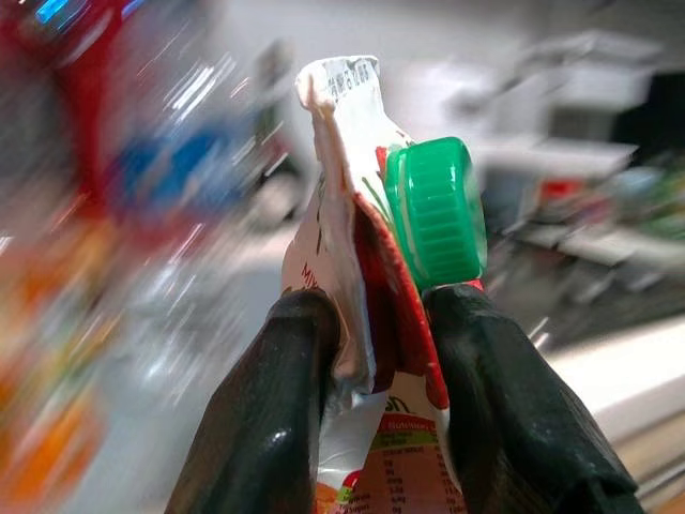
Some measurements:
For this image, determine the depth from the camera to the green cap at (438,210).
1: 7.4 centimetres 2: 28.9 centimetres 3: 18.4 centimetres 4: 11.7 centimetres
1
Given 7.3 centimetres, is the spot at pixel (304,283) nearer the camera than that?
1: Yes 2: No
2
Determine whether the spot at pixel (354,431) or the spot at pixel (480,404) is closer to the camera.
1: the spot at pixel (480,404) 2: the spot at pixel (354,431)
1
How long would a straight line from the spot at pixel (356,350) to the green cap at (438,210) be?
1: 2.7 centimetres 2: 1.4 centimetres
1
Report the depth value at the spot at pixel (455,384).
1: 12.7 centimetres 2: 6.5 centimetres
2
